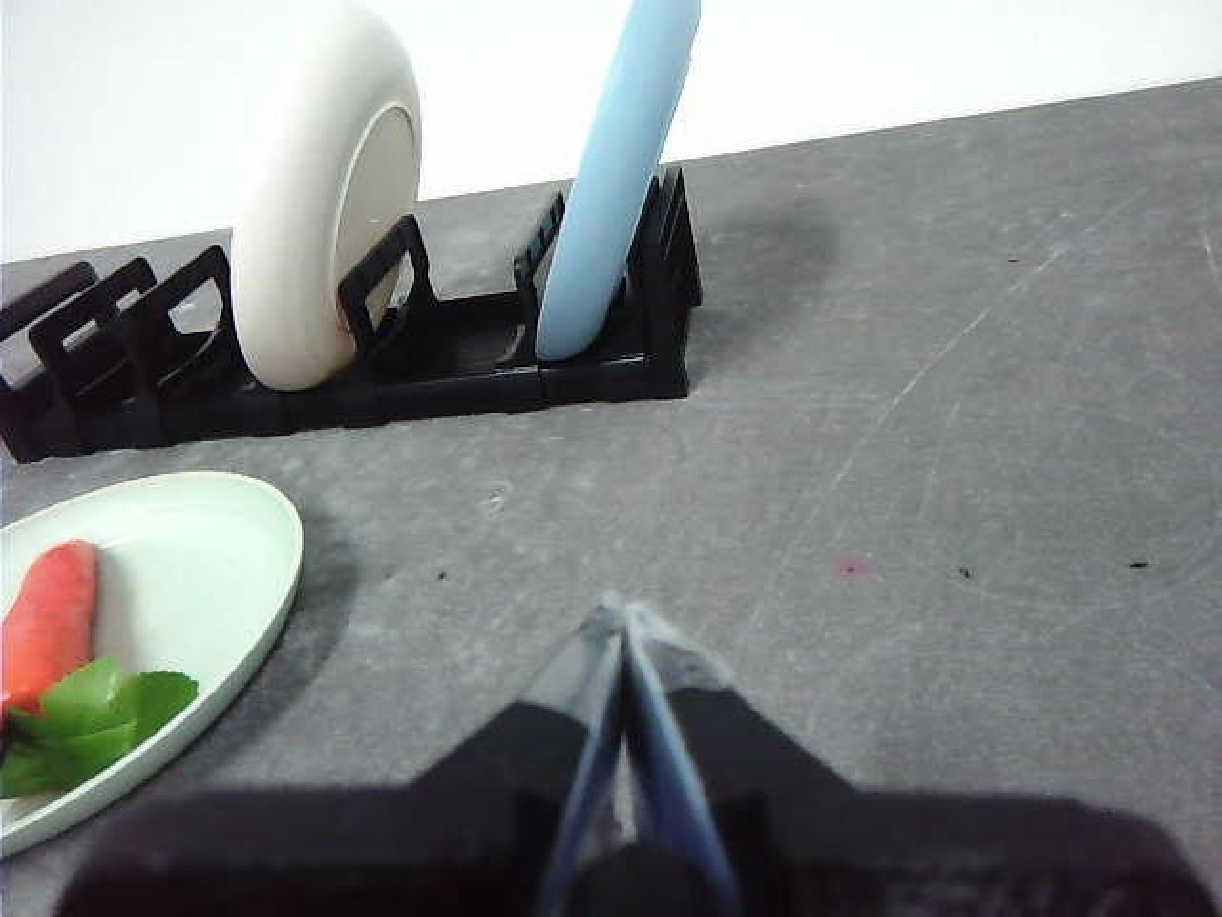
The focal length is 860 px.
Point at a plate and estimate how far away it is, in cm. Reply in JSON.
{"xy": [642, 90], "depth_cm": 33.5}
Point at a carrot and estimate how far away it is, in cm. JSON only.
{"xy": [48, 621], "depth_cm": 31.4}
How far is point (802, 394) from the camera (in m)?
0.40
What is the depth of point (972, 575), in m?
0.29
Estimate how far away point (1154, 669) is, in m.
0.25
